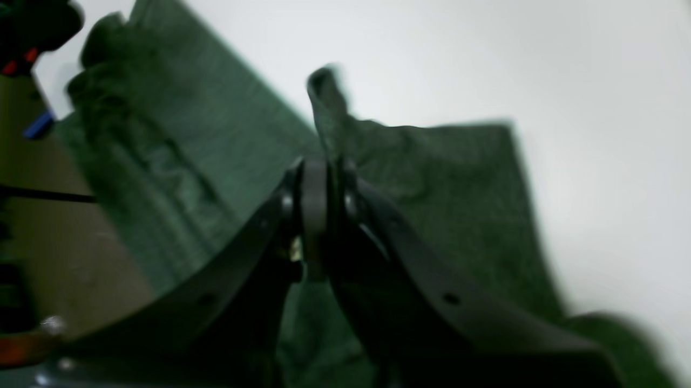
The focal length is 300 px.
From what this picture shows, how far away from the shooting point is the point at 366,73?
173 millimetres

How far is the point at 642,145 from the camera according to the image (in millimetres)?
125

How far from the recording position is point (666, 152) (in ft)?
0.399

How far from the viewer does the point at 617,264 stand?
0.405ft

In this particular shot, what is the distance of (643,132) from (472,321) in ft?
0.452

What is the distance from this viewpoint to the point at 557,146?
0.446 ft

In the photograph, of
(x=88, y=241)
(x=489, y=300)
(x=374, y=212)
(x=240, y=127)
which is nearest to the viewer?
(x=489, y=300)

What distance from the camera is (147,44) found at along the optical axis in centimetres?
25.2

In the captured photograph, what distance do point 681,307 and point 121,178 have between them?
0.355 metres

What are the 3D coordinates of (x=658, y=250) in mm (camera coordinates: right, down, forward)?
(128, 23, 119)

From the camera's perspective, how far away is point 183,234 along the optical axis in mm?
220

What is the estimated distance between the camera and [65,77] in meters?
0.296

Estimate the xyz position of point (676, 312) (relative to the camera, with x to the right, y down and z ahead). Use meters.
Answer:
(0.132, 0.047, 0.115)

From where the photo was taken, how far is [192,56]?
0.757ft

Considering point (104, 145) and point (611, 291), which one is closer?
point (611, 291)

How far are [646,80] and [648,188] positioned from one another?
0.157 feet

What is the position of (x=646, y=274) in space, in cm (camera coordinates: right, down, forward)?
(12.4, 3.3, 12.0)

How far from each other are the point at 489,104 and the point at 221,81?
0.182 m

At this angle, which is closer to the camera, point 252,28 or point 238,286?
point 238,286

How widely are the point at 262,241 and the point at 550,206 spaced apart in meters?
0.129

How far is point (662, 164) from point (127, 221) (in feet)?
1.115

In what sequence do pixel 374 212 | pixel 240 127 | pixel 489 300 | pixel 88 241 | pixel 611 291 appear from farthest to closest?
pixel 88 241
pixel 240 127
pixel 611 291
pixel 374 212
pixel 489 300

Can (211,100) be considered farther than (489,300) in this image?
Yes
